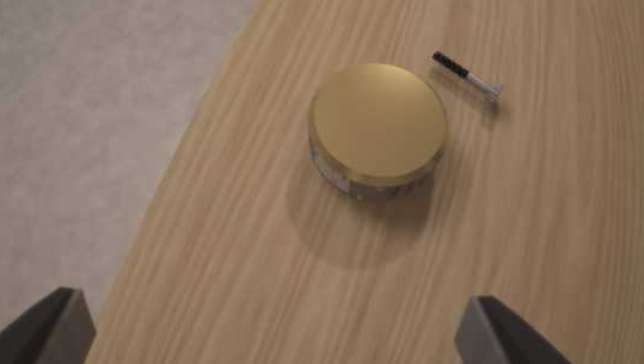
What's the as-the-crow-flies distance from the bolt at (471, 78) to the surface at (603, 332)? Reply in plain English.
Around 7.7 inches, point to point.
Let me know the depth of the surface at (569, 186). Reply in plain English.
The depth is 10.4 inches.
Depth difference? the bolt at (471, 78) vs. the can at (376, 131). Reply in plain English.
Just about 1.6 inches.
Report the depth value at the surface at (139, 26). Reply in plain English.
51.9 inches from the camera.
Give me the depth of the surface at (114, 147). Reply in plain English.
44.8 inches from the camera.
